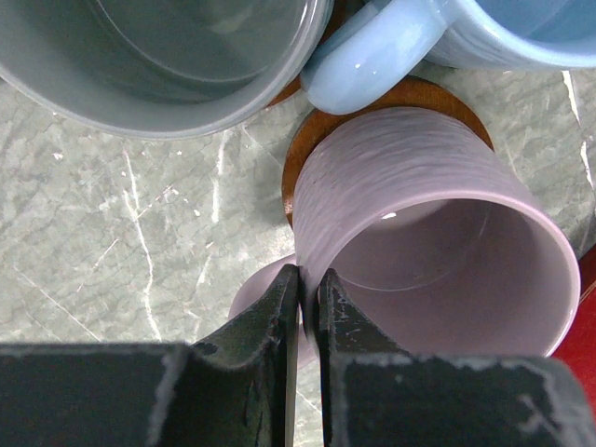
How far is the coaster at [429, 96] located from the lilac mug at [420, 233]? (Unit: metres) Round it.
0.07
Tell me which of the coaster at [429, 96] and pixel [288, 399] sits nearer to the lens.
pixel [288, 399]
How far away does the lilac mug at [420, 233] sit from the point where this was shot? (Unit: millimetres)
198
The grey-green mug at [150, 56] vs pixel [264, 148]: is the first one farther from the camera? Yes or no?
No
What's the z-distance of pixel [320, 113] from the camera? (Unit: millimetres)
190
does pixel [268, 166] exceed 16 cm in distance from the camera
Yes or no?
Yes
